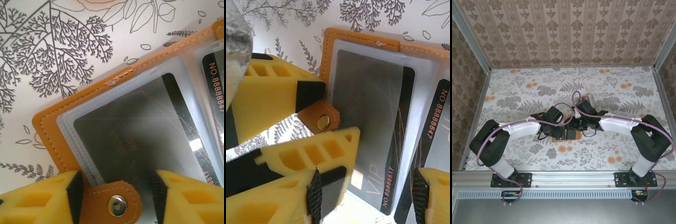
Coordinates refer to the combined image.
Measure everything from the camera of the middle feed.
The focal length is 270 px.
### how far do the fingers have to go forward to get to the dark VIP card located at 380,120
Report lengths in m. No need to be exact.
Approximately 0.06m

